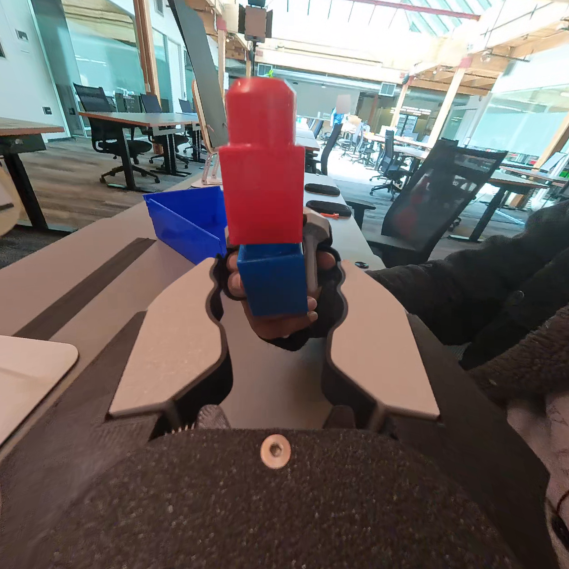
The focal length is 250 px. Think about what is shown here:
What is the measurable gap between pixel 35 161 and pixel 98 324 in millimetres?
4864

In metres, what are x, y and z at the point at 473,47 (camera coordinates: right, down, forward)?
(3.751, -4.717, 4.941)

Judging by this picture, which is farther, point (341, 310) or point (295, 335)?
point (295, 335)

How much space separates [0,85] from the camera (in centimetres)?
369.9

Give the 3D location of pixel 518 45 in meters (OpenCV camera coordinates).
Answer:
(4.583, -4.704, 4.905)

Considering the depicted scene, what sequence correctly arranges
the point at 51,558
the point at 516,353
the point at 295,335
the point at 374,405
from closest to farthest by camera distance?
the point at 51,558, the point at 374,405, the point at 295,335, the point at 516,353

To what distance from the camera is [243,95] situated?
0.272 ft

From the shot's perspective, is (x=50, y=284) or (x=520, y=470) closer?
(x=520, y=470)

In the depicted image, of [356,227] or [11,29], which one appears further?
[11,29]

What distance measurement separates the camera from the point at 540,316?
0.938 feet

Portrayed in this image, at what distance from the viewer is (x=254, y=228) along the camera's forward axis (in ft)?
0.351

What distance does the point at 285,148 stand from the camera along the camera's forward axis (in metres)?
0.091

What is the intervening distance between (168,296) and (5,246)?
2.477 meters

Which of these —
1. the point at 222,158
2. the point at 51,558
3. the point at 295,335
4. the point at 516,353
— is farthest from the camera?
the point at 516,353

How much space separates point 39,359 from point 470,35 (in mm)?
7762

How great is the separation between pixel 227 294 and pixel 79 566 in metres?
0.170

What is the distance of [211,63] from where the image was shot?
1.004 metres

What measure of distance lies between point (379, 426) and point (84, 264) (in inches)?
23.29

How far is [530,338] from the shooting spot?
28.0 cm

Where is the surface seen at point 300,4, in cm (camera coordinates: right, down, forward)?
(31.6, -553.5, 482.6)

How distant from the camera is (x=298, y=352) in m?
0.375

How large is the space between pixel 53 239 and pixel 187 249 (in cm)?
205.5

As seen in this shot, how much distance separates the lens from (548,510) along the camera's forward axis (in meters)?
0.247
